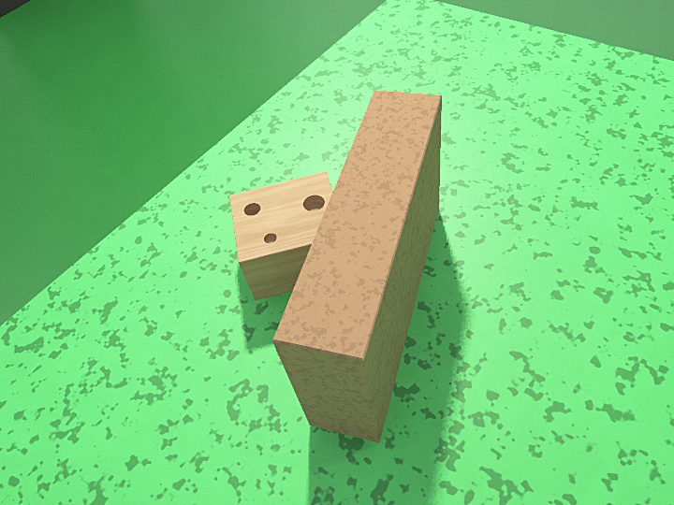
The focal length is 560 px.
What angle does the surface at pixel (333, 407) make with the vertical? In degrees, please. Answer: 0
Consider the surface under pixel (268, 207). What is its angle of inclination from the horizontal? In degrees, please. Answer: 0
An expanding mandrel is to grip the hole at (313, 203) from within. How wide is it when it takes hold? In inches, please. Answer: 0.6
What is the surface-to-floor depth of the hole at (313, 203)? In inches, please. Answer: 0.3
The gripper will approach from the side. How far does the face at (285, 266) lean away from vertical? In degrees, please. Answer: 0
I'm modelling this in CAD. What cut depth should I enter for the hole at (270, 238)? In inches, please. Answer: 0.2
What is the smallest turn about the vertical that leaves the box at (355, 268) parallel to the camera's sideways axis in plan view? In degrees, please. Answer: 73
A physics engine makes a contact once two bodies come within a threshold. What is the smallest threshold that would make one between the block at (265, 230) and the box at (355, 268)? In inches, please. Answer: 0.2
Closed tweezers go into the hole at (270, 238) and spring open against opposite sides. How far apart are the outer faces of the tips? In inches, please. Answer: 0.4
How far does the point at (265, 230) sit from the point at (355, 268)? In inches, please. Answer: 5.0
